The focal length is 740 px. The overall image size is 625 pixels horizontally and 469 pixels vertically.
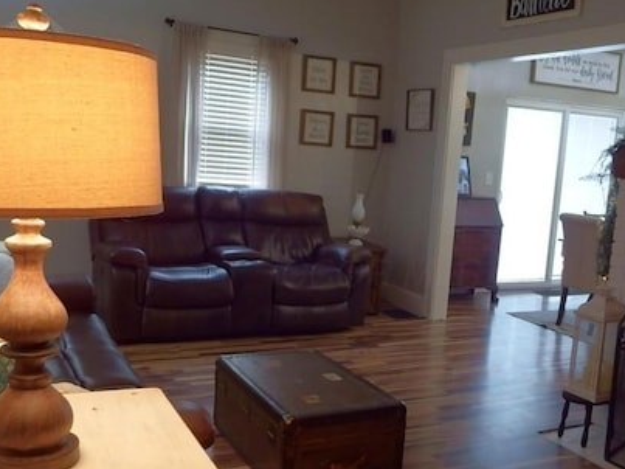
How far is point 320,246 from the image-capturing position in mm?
5827

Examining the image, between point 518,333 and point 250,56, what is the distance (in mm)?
2978

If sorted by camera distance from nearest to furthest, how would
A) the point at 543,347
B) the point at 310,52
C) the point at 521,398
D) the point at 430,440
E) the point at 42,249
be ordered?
the point at 42,249 < the point at 430,440 < the point at 521,398 < the point at 543,347 < the point at 310,52

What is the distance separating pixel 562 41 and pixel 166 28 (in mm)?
2844

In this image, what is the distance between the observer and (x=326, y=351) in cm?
485

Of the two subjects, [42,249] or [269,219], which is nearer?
[42,249]

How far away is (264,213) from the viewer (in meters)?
5.80

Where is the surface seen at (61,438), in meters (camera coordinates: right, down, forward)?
(-0.46, 0.38, 1.41)

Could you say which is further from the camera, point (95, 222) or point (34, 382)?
point (95, 222)

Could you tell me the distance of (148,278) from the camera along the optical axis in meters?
4.76

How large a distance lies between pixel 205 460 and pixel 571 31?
3916 mm

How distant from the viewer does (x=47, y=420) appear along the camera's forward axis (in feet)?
4.50

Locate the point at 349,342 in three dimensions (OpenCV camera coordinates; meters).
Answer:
(0.26, 0.74, 5.10)

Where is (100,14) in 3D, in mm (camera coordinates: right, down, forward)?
(-1483, -1539, 5499)

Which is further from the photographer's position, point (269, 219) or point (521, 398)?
point (269, 219)

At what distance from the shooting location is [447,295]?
19.5 ft

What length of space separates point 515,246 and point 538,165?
2.83 ft

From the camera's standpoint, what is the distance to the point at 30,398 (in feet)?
4.49

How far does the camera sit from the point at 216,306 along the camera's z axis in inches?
195

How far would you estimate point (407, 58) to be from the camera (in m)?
6.32

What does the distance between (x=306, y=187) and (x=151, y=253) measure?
1.54 meters

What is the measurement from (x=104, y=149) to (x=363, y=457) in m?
1.91

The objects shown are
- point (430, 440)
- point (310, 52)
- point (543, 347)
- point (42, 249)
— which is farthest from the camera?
point (310, 52)
